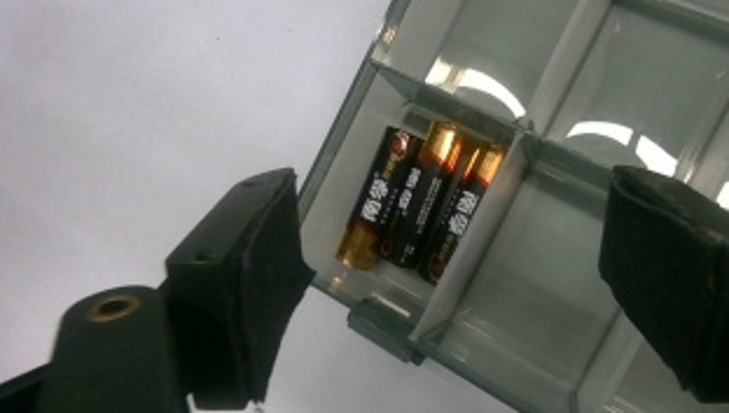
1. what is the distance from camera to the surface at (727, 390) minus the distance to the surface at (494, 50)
Depth difference is -10.2 cm.
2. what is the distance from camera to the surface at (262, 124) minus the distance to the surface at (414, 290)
Depth difference is 3.2 cm.
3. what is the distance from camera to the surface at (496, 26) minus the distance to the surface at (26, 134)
Depth difference is -7.6 cm.
